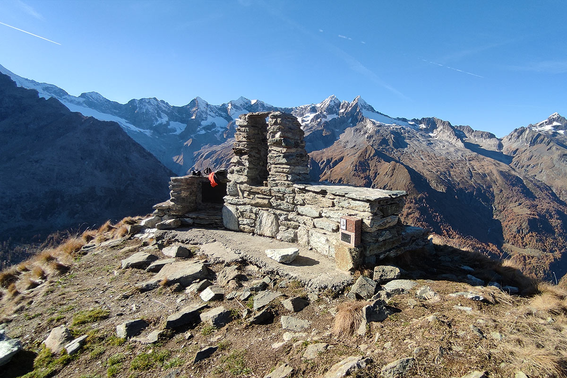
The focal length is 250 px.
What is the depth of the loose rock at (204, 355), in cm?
372.6
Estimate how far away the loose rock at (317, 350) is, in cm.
347.0
